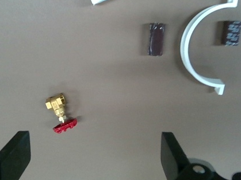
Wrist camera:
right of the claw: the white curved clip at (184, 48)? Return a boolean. True
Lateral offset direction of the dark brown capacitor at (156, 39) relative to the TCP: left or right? Right!
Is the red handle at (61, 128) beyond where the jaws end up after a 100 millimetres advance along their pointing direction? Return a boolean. True
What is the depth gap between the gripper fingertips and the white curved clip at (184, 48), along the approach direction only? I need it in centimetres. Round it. Approximately 27 centimetres.
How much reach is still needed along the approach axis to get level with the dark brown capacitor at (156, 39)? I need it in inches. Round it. 11 inches.
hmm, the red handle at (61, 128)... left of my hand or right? Left.
